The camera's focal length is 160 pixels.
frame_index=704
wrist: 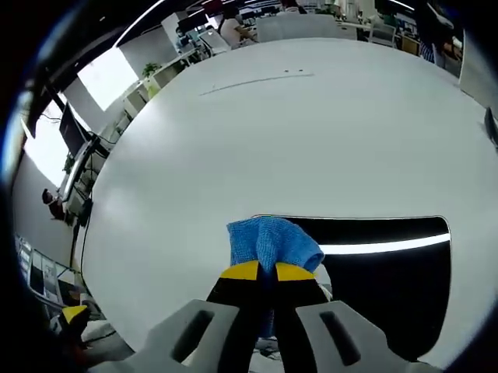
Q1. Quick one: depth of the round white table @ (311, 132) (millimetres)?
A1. ~201 mm.

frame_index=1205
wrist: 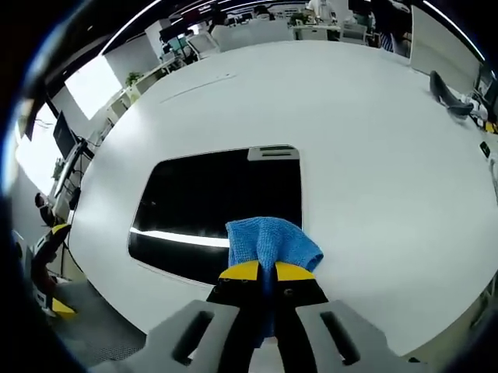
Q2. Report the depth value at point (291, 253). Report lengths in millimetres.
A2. ~114 mm.

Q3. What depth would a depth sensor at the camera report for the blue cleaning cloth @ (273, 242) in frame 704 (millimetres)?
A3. ~111 mm.

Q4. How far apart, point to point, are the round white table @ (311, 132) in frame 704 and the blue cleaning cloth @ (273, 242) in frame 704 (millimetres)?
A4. ~155 mm.

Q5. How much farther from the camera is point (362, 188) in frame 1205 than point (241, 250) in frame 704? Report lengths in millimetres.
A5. 39 mm.

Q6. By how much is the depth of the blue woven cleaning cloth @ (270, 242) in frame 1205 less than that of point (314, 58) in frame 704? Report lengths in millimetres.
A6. 241 mm.

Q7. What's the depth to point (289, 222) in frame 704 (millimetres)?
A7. ~122 mm.

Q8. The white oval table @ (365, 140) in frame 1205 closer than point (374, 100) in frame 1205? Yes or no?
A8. Yes.

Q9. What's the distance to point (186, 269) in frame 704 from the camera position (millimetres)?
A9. ~151 mm.

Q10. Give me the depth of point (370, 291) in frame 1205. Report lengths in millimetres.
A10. ~103 mm.

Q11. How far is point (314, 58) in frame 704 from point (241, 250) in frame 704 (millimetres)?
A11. ~530 mm.

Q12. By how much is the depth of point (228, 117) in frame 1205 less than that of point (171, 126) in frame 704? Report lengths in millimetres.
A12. 55 mm.

